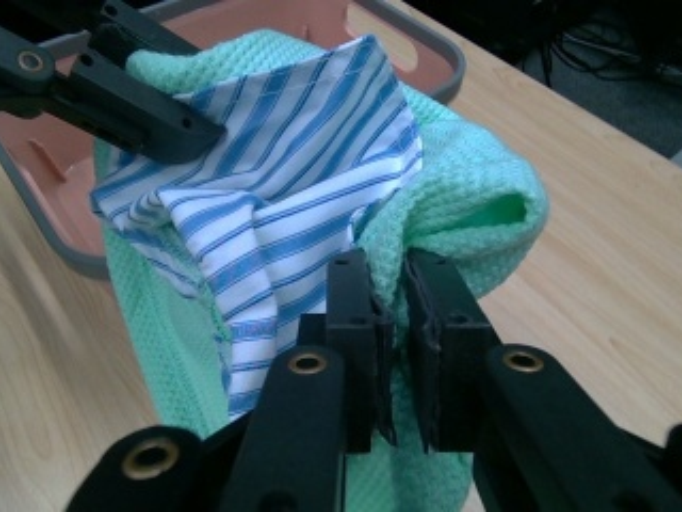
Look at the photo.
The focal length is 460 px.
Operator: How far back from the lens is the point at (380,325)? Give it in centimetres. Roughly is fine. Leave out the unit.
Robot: 8
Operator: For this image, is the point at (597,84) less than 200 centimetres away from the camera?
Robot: Yes.
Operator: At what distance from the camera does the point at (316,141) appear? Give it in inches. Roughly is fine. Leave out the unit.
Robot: 5
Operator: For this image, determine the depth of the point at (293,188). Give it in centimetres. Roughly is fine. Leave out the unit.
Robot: 14
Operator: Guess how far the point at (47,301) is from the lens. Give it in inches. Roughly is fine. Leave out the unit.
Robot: 12
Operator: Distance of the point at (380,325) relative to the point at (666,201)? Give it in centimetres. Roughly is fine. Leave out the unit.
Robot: 37
